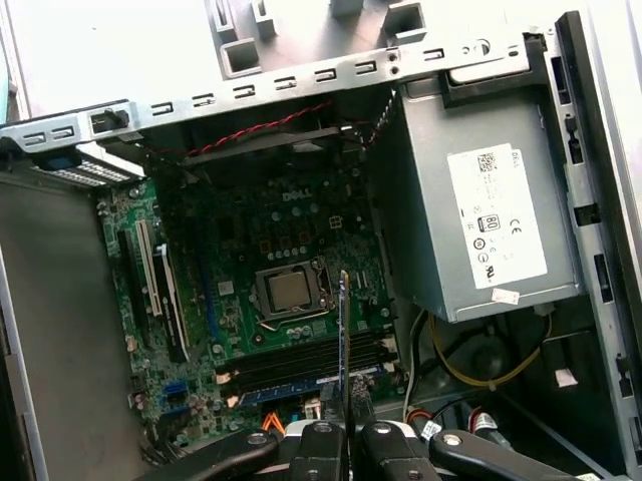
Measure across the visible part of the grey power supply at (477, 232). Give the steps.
Physical span ≈ 11.9 cm
Endpoints: (456, 109), (492, 314)
Span in the image = √((492 - 456)² + (314 - 109)²) = 208 px
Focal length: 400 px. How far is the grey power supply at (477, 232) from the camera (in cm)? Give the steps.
Depth = focal length · physical span / span in the image = 400 · 11.9 / 208 = 22.9 cm
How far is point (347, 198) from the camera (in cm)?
36.8
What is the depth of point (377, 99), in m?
0.244
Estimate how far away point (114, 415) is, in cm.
32.6
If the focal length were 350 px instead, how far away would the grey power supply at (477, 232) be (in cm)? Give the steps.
Depth = focal length · physical span / span in the image = 350 · 11.9 / 208 = 20.0 cm
